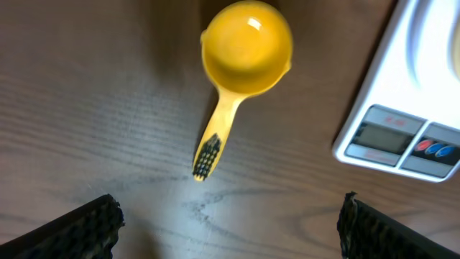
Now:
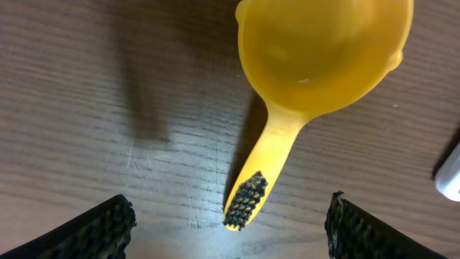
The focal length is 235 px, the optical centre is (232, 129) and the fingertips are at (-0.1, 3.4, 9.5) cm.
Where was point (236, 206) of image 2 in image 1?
[201, 160]
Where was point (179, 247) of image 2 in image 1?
[162, 195]
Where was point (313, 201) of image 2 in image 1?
[254, 161]
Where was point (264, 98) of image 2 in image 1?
[217, 84]
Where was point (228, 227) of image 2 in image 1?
[196, 178]
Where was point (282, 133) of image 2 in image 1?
[228, 106]
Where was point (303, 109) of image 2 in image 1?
[240, 91]
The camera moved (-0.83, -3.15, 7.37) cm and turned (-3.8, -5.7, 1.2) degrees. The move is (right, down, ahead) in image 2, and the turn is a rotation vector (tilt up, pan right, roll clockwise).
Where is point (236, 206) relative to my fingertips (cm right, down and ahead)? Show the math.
Same point in image 1: (201, 160)
Lens distortion: small
Corrected for the turn = (201, 160) rotated by (3.8, 5.7, -1.2) degrees = (225, 144)
Disparity in y = 144 − 206 = -62 px
Pixels from centre = 144 − 129 = 15 px
Depth = (focal length × move down − pixels from centre × move ahead) / disparity = (235 × (-3.15) − 15 × 7.37) / (-62) = (-740.25 − 110.55) / (-62) = -850.8 / (-62) = 13.7 cm
Right of the camera = (x − centre x) × depth / focal length = (236 − 232) × 13.7 / 235 = 0.2 cm
Down from the camera = (y − centre y) × depth / focal length = (206 − 129) × 13.7 / 235 = 4.5 cm
From the fingertips = (right, down, depth) − fingertips = (0.2, 4.5, 13.7) − (-0.1, 3.4, 9.5) = (0.3, 1.1, 4.2) cm
Would the fingertips close on that exact spot? no
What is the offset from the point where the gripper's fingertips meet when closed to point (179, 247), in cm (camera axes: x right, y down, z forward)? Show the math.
Same point in image 1: (162, 195)
Lens distortion: small
Corrected for the turn = (162, 195) rotated by (3.8, 5.7, -1.2) degrees = (189, 178)
Disparity in y = 178 − 247 = -69 px
Pixels from centre = 178 − 129 = 49 px
Depth = (focal length × move down − pixels from centre × move ahead) / disparity = (235 × (-3.15) − 49 × 7.37) / (-69) = (-740.25 − 361.13) / (-69) = -1101.38 / (-69) = 16.0 cm
Right of the camera = (x − centre x) × depth / focal length = (179 − 232) × 16.0 / 235 = -3.6 cm
Down from the camera = (y − centre y) × depth / focal length = (247 − 129) × 16.0 / 235 = 8.0 cm
From the fingertips = (right, down, depth) − fingertips = (-3.6, 8.0, 16.0) − (-0.1, 3.4, 9.5) = (-3.5, 4.6, 6.5) cm
Would the fingertips close on that exact spot? no
